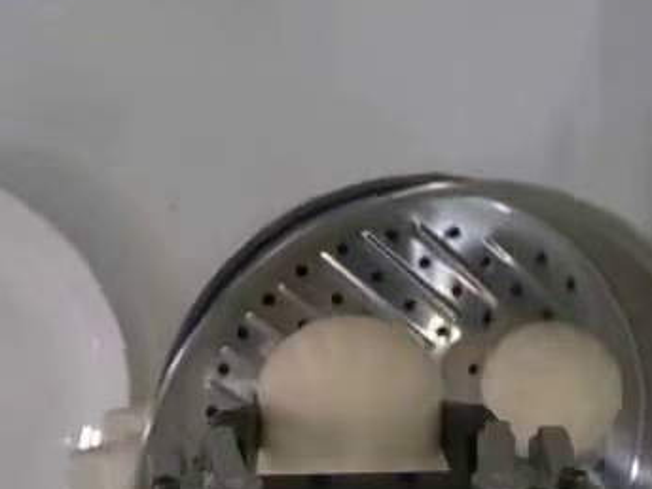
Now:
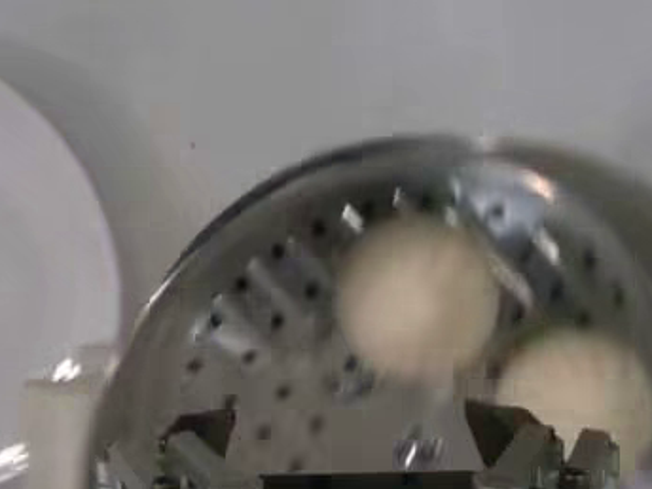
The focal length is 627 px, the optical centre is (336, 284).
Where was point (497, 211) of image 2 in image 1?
[454, 233]
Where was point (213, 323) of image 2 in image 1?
[222, 371]
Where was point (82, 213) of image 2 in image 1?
[81, 290]
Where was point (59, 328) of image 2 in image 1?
[76, 402]
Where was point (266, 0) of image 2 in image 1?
[217, 71]
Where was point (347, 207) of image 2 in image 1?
[324, 252]
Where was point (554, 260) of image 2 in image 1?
[510, 263]
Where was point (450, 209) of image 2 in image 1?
[413, 239]
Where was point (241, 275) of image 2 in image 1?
[241, 325]
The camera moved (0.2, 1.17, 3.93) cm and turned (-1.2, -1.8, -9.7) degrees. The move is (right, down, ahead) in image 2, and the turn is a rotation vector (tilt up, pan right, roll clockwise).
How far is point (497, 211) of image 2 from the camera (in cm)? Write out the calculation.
In image 1: (454, 233)
Lens distortion: small
Without the rotation = (454, 233) rotated by (1.2, 1.8, 9.7) degrees = (483, 242)
Parallax in y = 242 - 211 = 31 px
Pixels from centre = 242 - 284 = -42 px
Depth = (focal length · move down - pixels from centre · move ahead) / parallax = (627 · 1.17 - (-42) · 3.93) / 31 = (733.59 - (-165.06)) / 31 = 898.65 / 31 = 29.0 cm
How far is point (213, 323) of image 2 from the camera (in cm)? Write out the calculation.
In image 1: (222, 371)
Lens distortion: small
Without the rotation = (222, 371) rotated by (1.2, 1.8, 9.7) degrees = (231, 339)
Parallax in x = 231 - 213 = 18 px
Pixels from centre = 231 - 336 = -105 px
Depth = (focal length · move right - pixels from centre · move ahead) / parallax = (627 · 0.2 - (-105) · 3.93) / 18 = (125.4 - (-412.65)) / 18 = 538.05 / 18 = 29.9 cm
